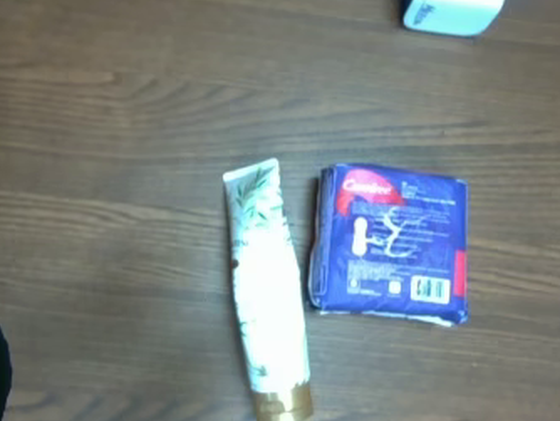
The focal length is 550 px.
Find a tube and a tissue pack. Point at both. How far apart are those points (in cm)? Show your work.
Tube: at (267, 279), depth ≈ 44.0 cm
Tissue pack: at (389, 245), depth ≈ 45.2 cm
Offset across the image ≈ 10.4 cm
Depth offset = 45.2 - 44.0 = 1.2 cm
Straight-line distance = √(offset across the image² + depth offset²) = √(10.4² + 1.2²) = 10.5 cm
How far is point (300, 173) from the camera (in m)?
0.516
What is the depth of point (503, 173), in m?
0.548
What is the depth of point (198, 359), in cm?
46.5
